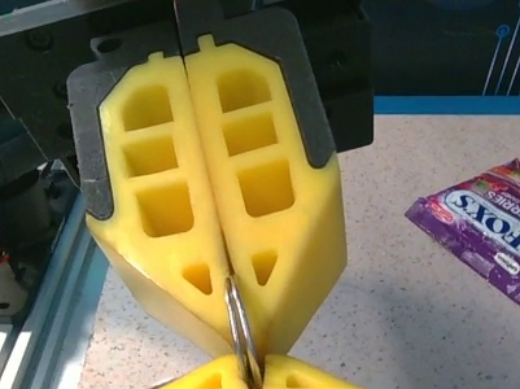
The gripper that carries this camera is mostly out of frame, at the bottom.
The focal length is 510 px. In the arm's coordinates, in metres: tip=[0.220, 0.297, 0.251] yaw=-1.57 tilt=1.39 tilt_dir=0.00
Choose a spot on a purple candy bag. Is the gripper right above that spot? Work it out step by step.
Purple candy bag: pixel (514, 223)
Spot straight below the gripper: (259, 384)
Offset right in the picture: about 0.240 m
Offset up in the picture: about 0.301 m
Picture right, in the arm's axes = (cos(yaw), sin(yaw)) = (cos(-1.57), sin(-1.57)) = (0.001, -1.000)
Picture up, in the arm's axes = (-sin(yaw), cos(yaw)) = (1.000, 0.001)
Move = offset right * picture right + offset up * picture up = 0.240 * (0.001, -1.000) + 0.301 * (1.000, 0.001) = (0.301, -0.240) m
Goal = tip + move = (0.220, 0.297) + (0.301, -0.240) = (0.521, 0.057) m
Distance to move = sqrt(0.301^2 + (-0.240)^2) = 0.385 m
Lined up (within 0.02 m)? 0.385 >= 0.02, so no
